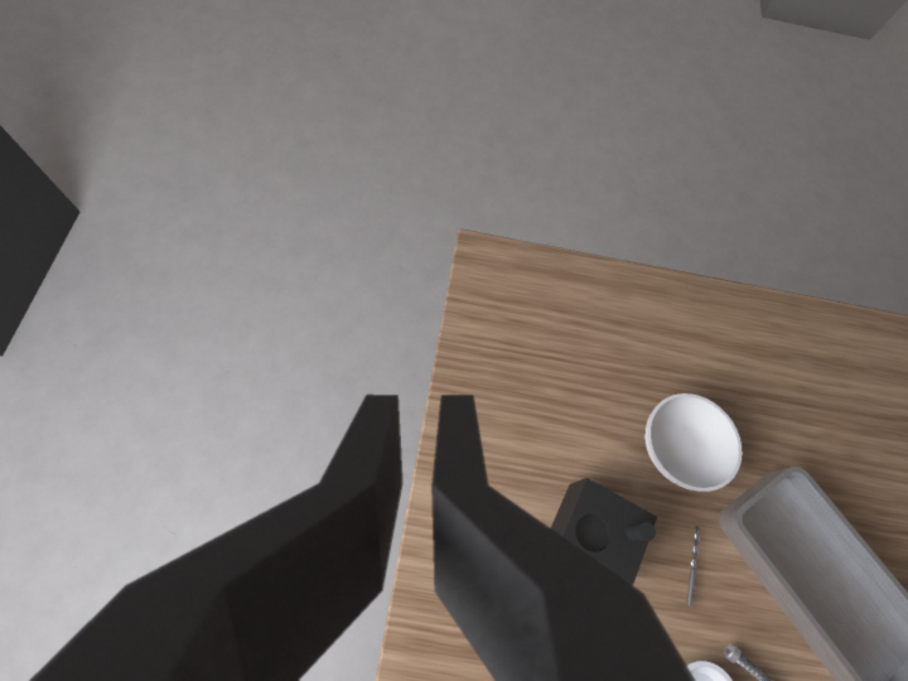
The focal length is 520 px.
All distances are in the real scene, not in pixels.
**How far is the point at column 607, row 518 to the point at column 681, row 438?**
13.2 centimetres

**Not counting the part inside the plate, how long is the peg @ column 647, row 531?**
2.5 centimetres

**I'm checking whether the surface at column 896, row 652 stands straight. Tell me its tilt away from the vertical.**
90 degrees

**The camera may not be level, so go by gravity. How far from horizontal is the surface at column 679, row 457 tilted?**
0 degrees

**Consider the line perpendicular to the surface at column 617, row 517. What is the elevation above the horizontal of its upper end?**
90 degrees

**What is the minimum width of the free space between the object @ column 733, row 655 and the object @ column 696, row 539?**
3.9 centimetres

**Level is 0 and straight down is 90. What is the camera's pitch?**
67 degrees

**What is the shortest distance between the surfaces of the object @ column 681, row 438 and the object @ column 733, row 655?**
12.2 centimetres

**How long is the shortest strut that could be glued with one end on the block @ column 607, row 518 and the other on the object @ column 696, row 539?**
5.5 centimetres

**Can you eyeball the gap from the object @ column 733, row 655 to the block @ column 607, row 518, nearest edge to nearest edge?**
10.4 centimetres

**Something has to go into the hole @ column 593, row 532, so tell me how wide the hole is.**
2.8 centimetres

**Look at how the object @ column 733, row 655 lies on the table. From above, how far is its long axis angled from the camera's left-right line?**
38 degrees

